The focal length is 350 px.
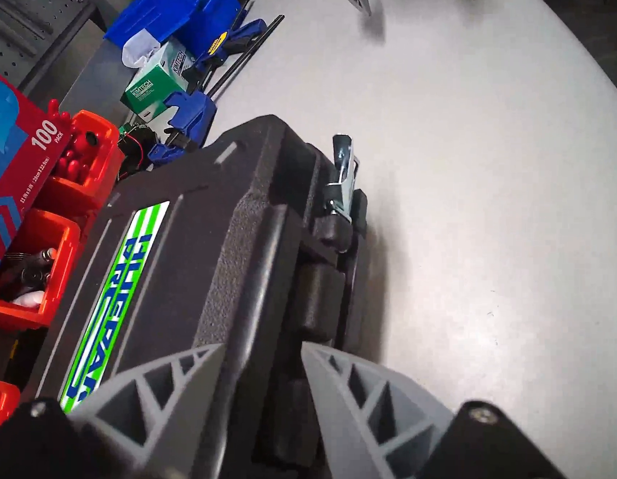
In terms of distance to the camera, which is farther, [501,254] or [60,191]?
[60,191]

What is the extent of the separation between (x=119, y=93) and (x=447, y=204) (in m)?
0.60

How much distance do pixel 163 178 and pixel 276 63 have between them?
1.088ft

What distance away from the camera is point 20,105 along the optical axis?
0.28m

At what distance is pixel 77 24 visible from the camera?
56.5cm

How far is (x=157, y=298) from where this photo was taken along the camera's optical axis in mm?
162

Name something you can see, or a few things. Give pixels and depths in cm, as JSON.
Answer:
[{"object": "black handle", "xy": [318, 292], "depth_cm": 16.2}]

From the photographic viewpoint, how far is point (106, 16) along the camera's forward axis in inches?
25.38

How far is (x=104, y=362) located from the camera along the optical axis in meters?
0.16

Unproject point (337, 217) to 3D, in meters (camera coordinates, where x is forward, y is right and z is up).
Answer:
(0.189, 0.017, 0.012)

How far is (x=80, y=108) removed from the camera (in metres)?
0.51

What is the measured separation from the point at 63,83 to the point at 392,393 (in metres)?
0.70

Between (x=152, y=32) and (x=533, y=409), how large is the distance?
2.440 ft

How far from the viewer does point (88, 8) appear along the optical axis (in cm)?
59.9

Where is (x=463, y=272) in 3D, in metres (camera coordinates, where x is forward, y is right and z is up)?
(0.221, 0.096, -0.020)

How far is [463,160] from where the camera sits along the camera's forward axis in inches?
10.17

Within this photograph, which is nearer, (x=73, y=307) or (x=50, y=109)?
(x=73, y=307)

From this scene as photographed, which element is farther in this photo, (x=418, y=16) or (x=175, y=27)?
(x=175, y=27)
